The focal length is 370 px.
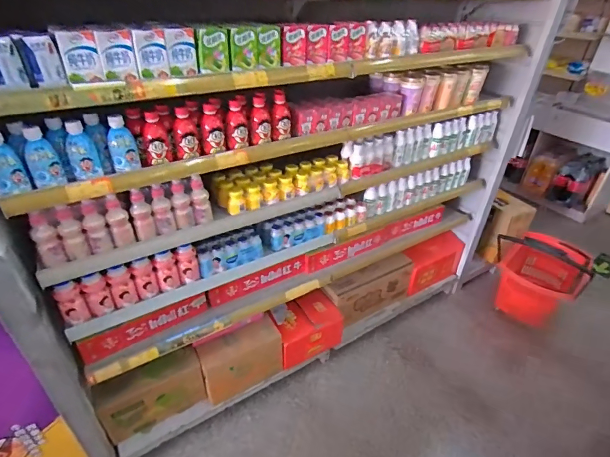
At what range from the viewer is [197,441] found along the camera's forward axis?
1.399m

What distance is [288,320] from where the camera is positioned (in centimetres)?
157.4

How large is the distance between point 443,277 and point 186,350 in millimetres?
1367

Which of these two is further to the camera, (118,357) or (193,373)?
(193,373)

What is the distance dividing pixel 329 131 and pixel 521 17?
0.921 m

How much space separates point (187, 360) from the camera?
4.266ft

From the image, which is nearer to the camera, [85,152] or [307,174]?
[85,152]

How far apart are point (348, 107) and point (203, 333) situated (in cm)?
88.3

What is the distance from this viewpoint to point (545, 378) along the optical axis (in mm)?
1748

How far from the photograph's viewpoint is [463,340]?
83.17 inches

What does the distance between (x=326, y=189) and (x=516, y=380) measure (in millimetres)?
1458

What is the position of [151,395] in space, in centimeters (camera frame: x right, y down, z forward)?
(-52.9, 57.4, 126.5)

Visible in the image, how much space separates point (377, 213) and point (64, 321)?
1098 millimetres

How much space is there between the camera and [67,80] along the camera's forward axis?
0.723m

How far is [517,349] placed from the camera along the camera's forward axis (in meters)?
1.865

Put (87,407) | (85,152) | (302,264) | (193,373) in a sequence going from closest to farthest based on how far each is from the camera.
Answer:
(85,152) < (87,407) < (193,373) < (302,264)

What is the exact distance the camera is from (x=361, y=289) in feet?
5.590

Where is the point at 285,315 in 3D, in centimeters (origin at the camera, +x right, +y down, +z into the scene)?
(-8.2, 37.5, 157.5)

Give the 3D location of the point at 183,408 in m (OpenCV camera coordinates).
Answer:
(-0.439, 0.654, 1.330)

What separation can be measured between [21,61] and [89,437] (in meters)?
1.116

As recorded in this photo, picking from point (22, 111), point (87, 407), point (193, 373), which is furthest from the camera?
point (193, 373)

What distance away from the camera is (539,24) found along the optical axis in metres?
1.368

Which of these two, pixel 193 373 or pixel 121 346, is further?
pixel 193 373
